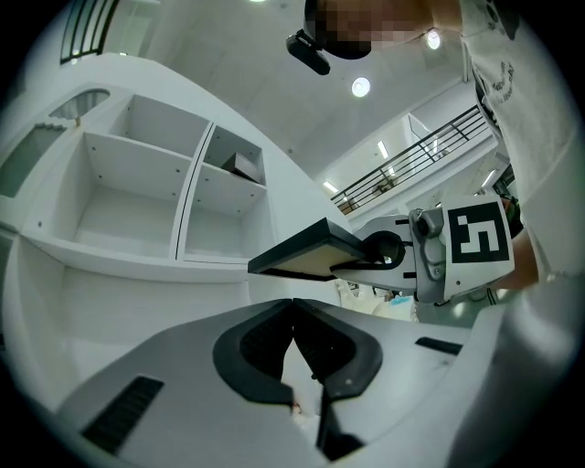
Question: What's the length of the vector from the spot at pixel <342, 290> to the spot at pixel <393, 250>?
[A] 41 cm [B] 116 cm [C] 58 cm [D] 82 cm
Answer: B

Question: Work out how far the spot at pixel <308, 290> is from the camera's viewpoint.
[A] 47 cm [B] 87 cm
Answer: B

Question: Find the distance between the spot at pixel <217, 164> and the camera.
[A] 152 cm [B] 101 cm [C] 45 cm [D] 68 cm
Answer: D

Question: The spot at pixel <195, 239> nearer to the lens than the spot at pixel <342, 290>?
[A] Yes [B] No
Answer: A

